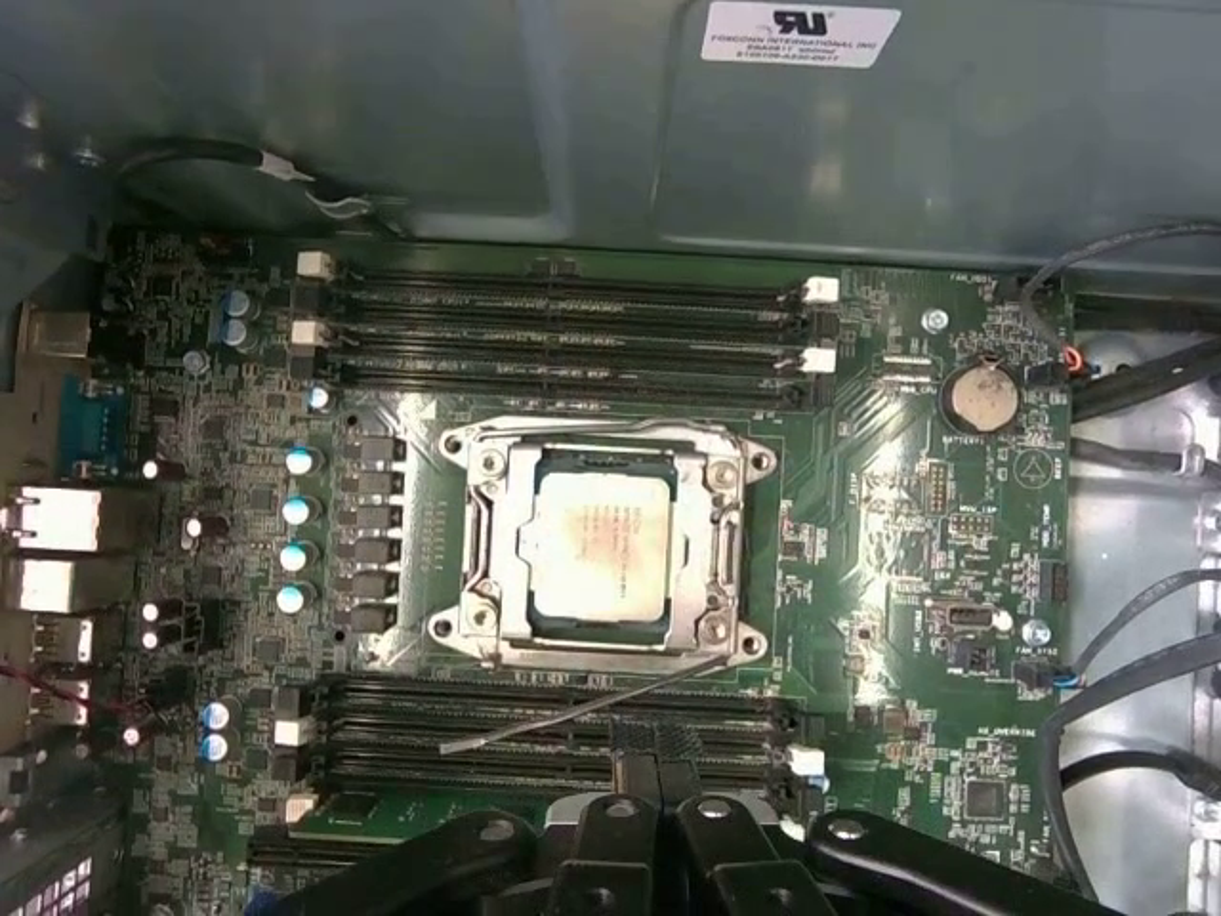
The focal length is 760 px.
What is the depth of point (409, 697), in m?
0.233
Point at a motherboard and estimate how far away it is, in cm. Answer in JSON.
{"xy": [477, 487], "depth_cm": 23.4}
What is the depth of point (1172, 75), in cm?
12.8
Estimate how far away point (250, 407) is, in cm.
23.7
